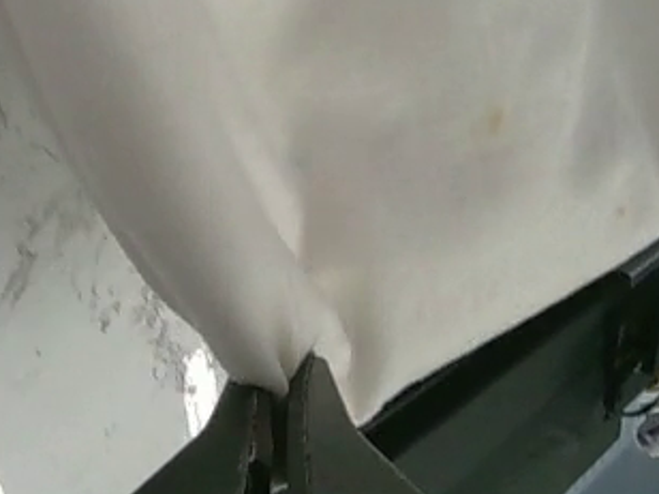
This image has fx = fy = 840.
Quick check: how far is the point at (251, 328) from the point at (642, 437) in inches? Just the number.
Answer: 18.5
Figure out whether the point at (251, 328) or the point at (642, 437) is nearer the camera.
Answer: point at (251, 328)
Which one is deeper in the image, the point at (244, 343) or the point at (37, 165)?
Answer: point at (37, 165)
